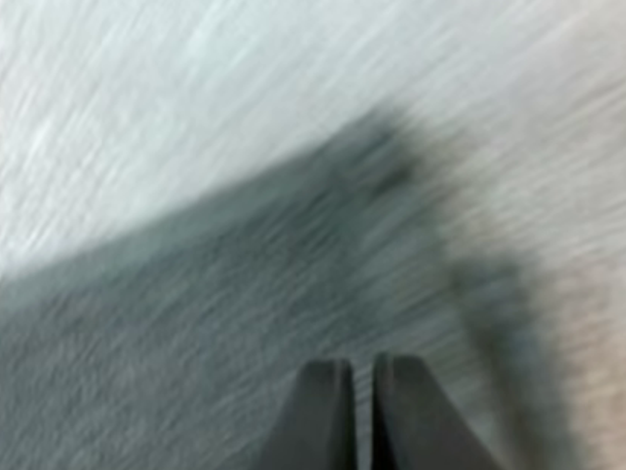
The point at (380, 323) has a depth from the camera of 5.9 inches.
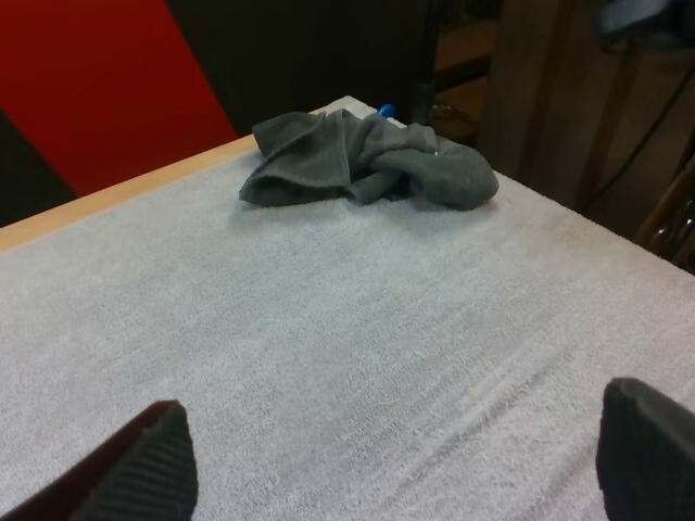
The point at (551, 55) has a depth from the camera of 56.1 inches.
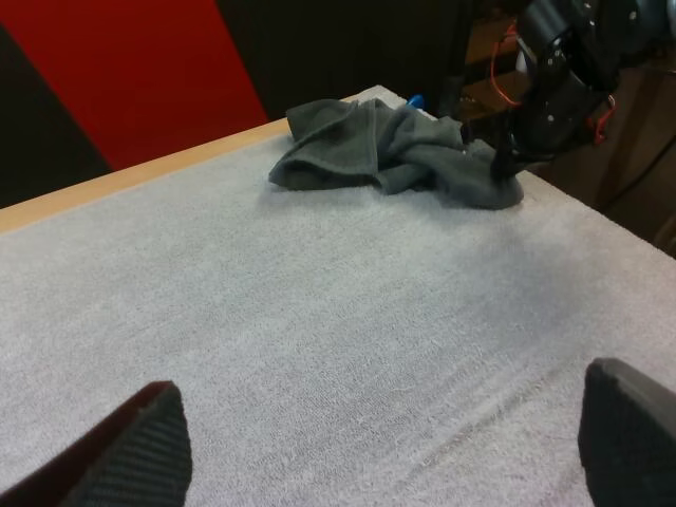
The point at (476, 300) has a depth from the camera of 24.8 inches.
